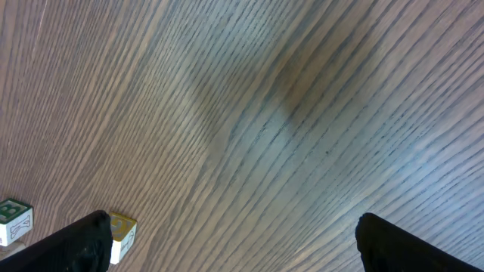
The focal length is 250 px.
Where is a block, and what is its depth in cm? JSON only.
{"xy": [16, 211], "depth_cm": 25.9}
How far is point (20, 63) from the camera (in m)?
0.211
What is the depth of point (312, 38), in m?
0.167
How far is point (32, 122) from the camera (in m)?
0.229
